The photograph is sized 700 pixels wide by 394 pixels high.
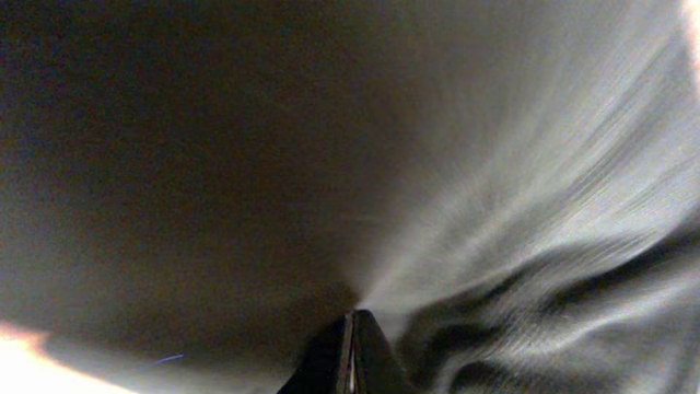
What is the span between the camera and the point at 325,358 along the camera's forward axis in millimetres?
66

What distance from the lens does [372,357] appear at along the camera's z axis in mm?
66

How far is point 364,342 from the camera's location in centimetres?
7.2
